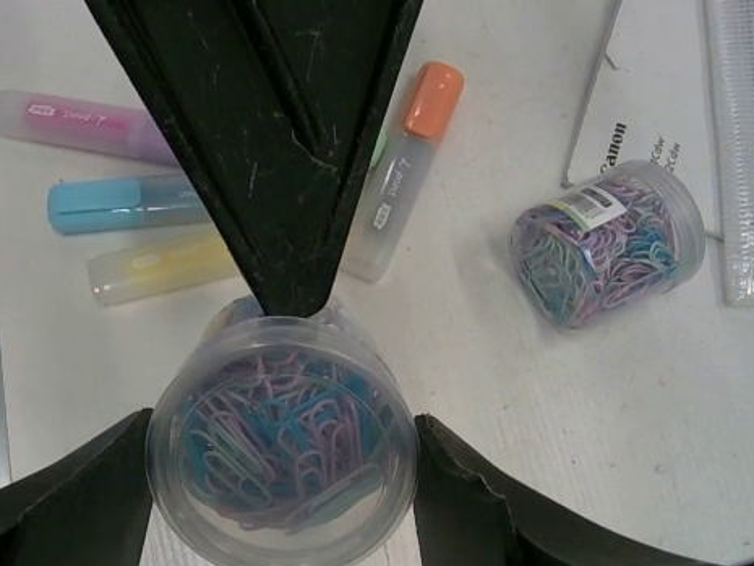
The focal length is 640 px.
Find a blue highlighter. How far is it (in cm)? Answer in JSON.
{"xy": [166, 200], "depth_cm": 29.5}
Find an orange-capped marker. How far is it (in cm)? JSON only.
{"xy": [393, 188], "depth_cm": 29.7}
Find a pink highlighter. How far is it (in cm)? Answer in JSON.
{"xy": [46, 119], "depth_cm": 30.3}
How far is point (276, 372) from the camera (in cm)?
12.9
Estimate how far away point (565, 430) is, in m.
0.29
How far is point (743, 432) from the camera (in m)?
0.29
